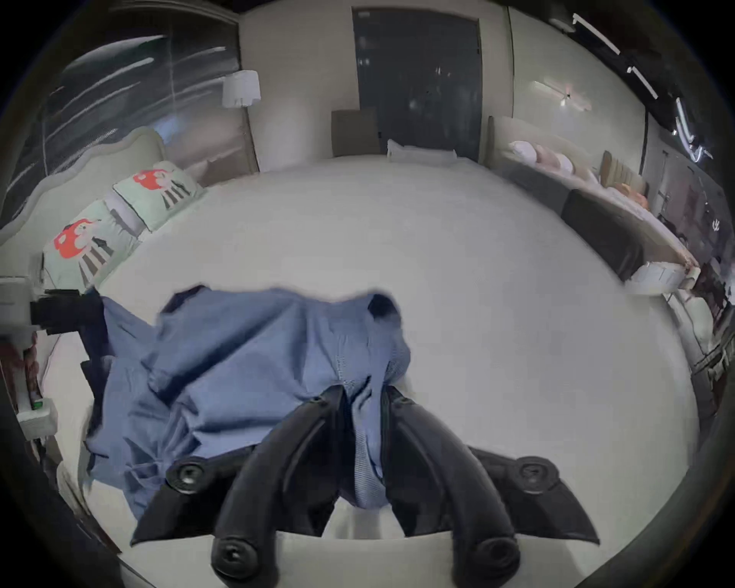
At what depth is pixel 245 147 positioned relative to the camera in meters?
1.911

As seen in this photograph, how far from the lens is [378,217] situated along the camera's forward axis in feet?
1.305

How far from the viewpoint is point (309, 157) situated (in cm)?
220.7

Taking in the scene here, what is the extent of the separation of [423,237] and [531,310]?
7.79 inches

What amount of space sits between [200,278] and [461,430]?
0.413 meters

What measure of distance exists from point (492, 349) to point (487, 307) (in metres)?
0.056

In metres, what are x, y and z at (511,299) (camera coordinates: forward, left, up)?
(0.229, -0.175, -0.005)

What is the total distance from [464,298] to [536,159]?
2.599 metres

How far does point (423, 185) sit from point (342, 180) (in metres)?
0.260

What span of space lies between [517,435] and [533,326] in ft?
0.416

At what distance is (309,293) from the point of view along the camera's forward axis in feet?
0.822

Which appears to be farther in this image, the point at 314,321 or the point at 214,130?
the point at 214,130

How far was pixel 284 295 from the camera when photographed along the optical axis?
0.782ft

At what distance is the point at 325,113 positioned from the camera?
6.140 feet

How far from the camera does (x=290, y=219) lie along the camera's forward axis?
16.89 inches

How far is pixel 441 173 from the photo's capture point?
67.5 cm

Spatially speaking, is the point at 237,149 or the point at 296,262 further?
the point at 237,149

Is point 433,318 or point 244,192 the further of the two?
point 244,192

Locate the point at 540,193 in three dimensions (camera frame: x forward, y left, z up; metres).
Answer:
(1.333, -1.468, 0.866)

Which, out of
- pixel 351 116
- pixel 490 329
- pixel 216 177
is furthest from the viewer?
pixel 216 177

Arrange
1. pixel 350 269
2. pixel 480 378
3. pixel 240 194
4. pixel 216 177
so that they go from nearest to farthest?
1. pixel 480 378
2. pixel 350 269
3. pixel 240 194
4. pixel 216 177

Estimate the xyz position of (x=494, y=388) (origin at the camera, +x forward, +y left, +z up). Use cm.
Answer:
(15.4, -10.8, -7.9)

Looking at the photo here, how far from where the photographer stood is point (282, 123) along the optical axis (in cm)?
189.7
